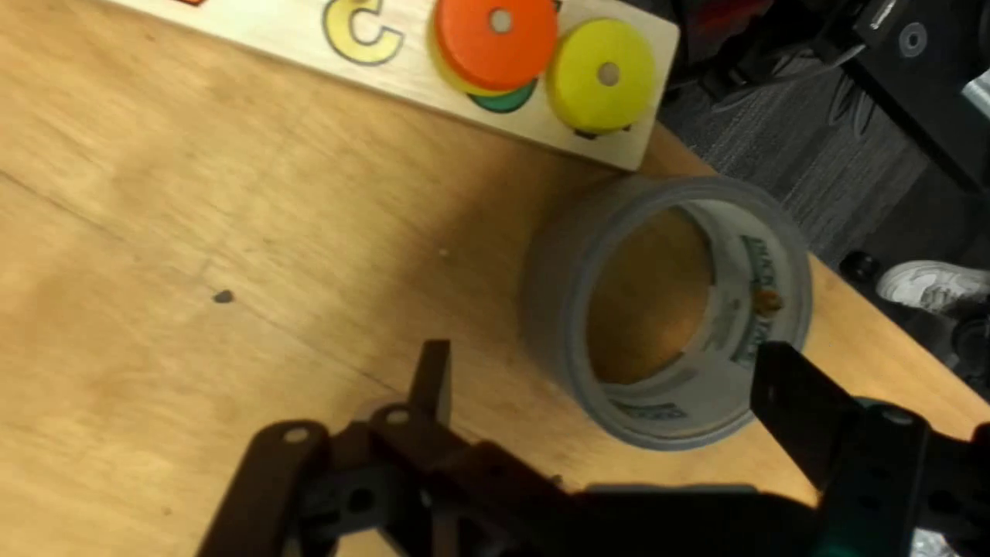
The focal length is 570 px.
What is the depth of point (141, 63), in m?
0.18
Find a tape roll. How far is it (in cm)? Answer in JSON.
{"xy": [675, 411], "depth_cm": 20.5}
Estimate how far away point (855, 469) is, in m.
0.09
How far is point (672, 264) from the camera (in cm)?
23.2
